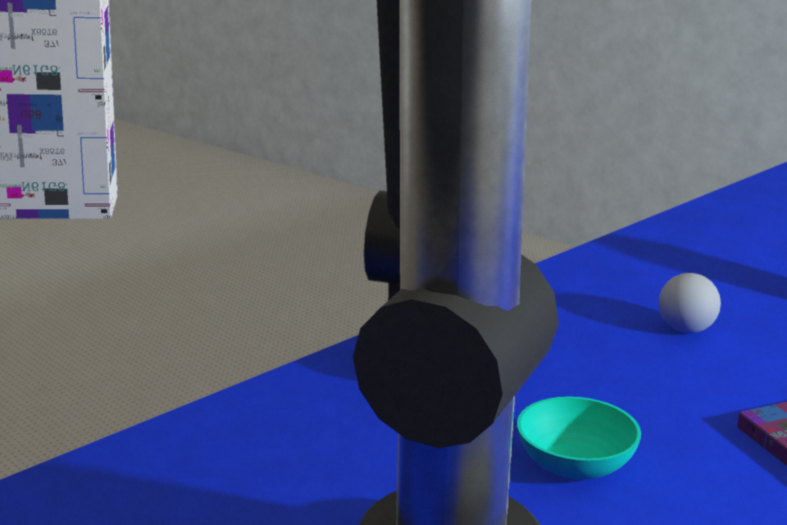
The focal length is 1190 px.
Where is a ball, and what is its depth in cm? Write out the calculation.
Position in the image: (689, 303)
Edge pixels: (658, 303), (720, 303)
Apparent size = 720 - 658 = 62 px
True size ~ 6.3 cm
Depth = focal length * true size / apparent size = 1190 * 6.3 / 62 = 120.9 cm
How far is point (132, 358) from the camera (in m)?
3.070
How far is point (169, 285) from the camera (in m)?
3.500
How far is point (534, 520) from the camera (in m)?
0.905
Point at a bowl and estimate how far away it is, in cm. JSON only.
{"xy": [578, 436], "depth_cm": 107.1}
